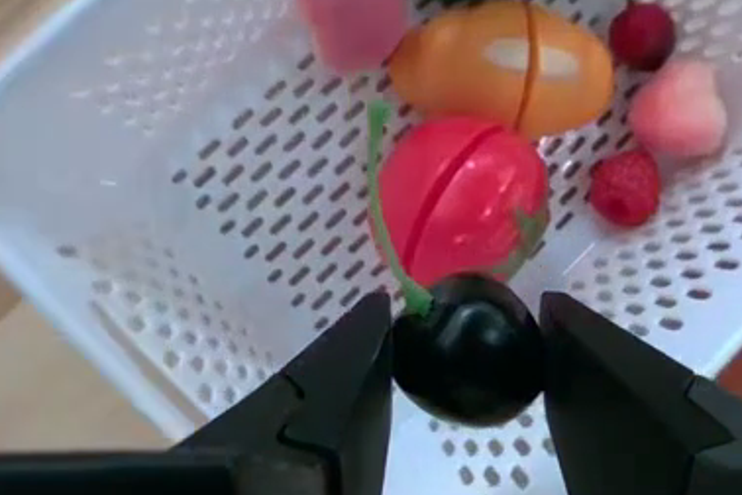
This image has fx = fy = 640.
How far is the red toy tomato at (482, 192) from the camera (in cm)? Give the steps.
Real span ≈ 4.5 cm
Opposite edges: (384, 211), (546, 180)
Apparent span = √((546 - 384)² + (211 - 180)²) = 165 px
Distance from the camera = focal length × real span / apparent span = 640 × 4.5 / 165 = 17.5 cm
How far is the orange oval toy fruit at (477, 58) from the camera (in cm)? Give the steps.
Real span ≈ 6.6 cm
Opposite edges: (403, 42), (614, 89)
Apparent span = √((614 - 403)² + (89 - 42)²) = 216 px
Distance from the camera = focal length × real span / apparent span = 640 × 6.6 / 216 = 19.6 cm
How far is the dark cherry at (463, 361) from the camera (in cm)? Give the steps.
Real span ≈ 2.3 cm
Opposite edges: (420, 404), (522, 303)
Apparent span = √((522 - 420)² + (404 - 303)²) = 144 px
Distance from the camera = focal length × real span / apparent span = 640 × 2.3 / 144 = 10.2 cm
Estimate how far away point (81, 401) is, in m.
0.203
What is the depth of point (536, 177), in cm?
17.3
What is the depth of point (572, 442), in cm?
8.7
